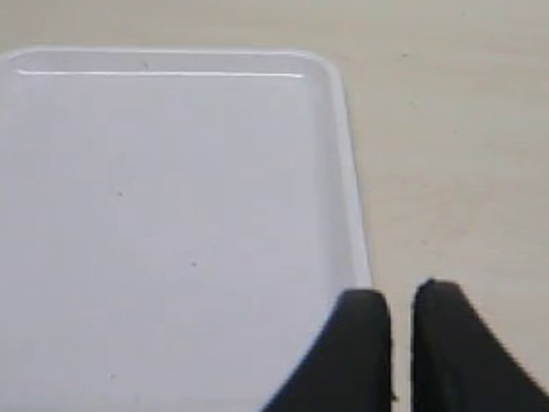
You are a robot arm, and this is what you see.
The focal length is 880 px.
From where the camera stands, is the point at (294, 394) or the tray at (114, 225) closer? Answer in JSON. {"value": "point at (294, 394)"}
What's the range from the camera to the point at (60, 319), in m? Answer in JSON. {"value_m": 0.38}
Give the depth of the point at (177, 17) relative to the camera. [m] Answer in JSON. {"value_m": 0.58}
For this photo, is the point at (301, 357) or the point at (222, 9) closer to the camera? Answer in JSON. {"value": "point at (301, 357)"}
